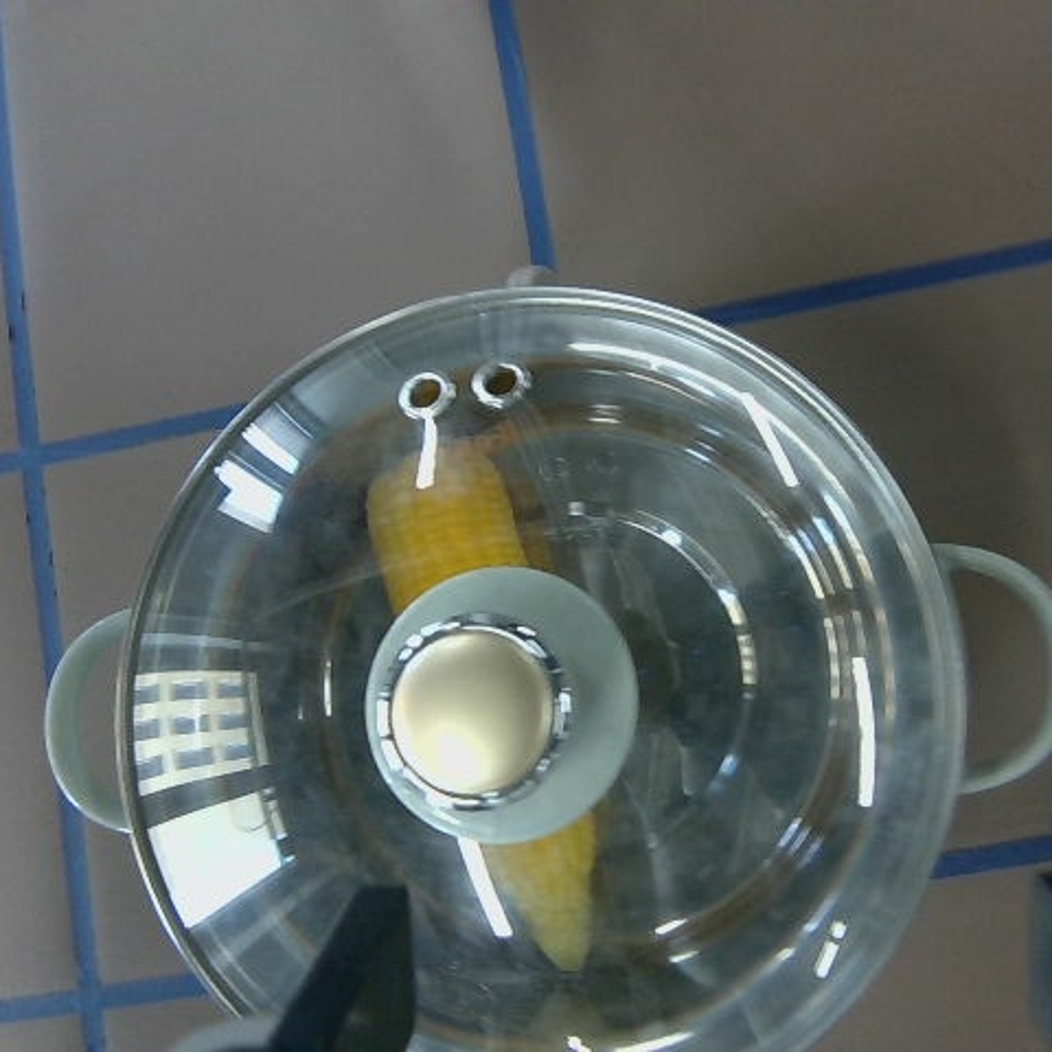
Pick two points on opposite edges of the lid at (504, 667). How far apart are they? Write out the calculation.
Physical size ~ 24.0 cm
Endpoints: (128, 660), (961, 677)
Apparent size = sqrt((961 - 128)**2 + (677 - 660)**2) = 833 px
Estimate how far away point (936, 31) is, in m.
0.432
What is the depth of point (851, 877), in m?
0.296
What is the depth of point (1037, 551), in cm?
40.7
